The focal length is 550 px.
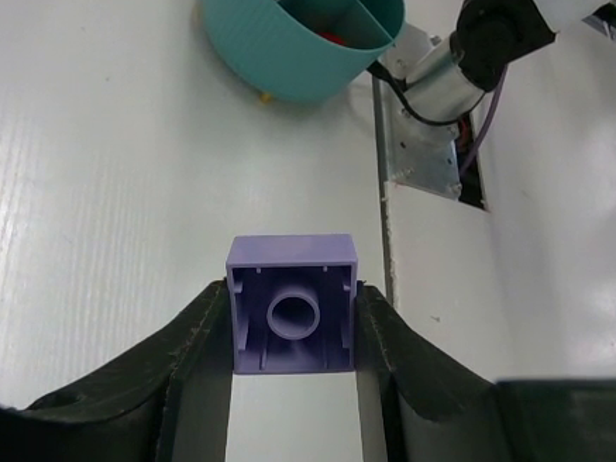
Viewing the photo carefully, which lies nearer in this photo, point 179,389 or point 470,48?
point 179,389

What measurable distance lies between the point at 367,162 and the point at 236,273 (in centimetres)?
37.1

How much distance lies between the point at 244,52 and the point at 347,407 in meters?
0.27

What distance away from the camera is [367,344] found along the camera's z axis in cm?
11.0

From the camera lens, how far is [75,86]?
14.61 inches

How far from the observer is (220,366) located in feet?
0.39

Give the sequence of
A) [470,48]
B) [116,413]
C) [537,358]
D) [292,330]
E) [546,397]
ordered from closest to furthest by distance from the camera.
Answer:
[546,397]
[116,413]
[292,330]
[470,48]
[537,358]

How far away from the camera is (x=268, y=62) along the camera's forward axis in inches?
15.91

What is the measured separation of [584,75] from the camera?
2.600 feet

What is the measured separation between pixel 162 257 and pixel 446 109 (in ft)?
0.98

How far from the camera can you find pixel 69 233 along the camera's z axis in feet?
1.10

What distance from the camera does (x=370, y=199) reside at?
479mm

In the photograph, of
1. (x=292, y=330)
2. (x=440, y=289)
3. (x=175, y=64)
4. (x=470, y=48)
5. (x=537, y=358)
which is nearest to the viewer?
(x=292, y=330)

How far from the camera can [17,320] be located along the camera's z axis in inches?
11.98

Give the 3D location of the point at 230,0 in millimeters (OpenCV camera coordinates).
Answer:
(-54, -162, 387)

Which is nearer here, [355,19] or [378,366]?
[378,366]

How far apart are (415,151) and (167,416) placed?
1.542 ft

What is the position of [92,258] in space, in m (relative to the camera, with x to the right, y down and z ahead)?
(-0.131, 0.017, 0.337)

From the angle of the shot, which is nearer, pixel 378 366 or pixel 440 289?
pixel 378 366

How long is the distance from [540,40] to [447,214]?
0.17 metres

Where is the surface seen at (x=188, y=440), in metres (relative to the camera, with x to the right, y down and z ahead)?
(-0.020, 0.034, 0.090)

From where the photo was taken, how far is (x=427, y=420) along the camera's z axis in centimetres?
5.4

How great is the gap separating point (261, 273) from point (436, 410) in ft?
0.25
